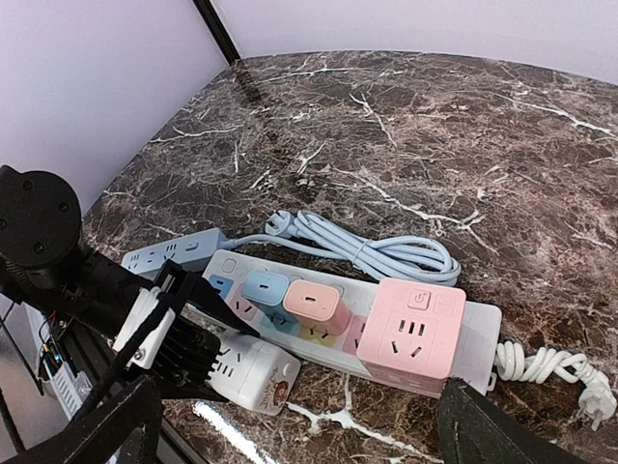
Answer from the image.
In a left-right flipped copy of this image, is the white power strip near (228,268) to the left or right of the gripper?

Right

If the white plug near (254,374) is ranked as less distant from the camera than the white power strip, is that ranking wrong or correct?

Correct

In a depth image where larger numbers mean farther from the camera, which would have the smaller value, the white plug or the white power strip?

The white plug

